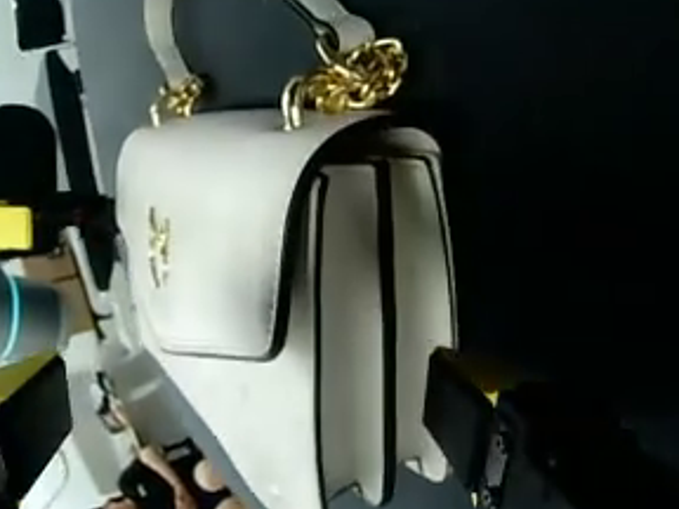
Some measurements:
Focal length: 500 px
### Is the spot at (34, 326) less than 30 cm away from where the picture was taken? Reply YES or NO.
NO

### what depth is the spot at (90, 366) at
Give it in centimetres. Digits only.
280.4

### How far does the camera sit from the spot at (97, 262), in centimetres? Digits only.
128.2

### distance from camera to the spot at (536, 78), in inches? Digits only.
4.1

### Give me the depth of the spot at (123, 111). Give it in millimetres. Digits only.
431

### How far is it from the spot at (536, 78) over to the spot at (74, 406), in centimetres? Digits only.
334.7

